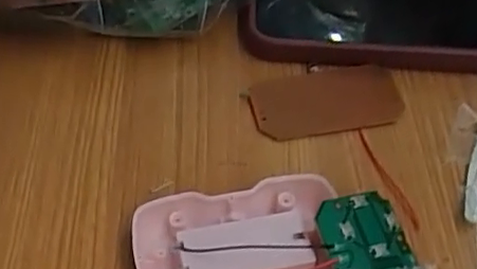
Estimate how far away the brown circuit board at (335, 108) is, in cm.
32.2
